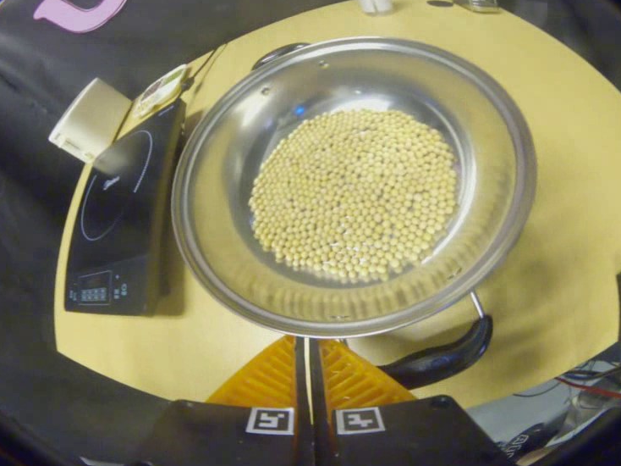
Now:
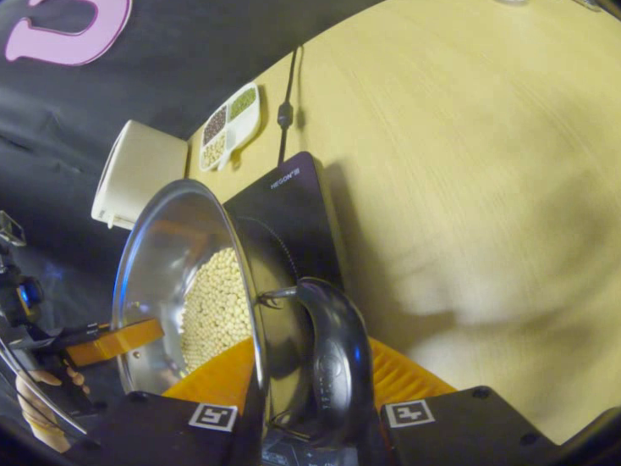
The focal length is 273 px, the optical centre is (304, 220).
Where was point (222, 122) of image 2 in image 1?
[156, 88]
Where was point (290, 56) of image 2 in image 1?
[215, 49]
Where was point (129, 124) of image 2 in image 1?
[95, 80]
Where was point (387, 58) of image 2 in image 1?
[258, 54]
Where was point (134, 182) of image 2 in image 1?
[85, 121]
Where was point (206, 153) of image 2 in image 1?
[139, 107]
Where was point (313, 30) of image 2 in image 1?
[235, 33]
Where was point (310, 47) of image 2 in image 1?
[228, 44]
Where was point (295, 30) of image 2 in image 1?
[223, 31]
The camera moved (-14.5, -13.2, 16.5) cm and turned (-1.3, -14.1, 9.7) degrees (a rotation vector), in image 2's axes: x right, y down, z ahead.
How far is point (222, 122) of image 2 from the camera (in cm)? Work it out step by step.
Same point in image 1: (156, 88)
Lens distortion: too large to triangulate
Depth by eye: about 44.6 cm
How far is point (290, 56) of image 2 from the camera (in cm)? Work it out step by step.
Same point in image 1: (215, 49)
Lens distortion: too large to triangulate
Depth by eye: about 41.5 cm
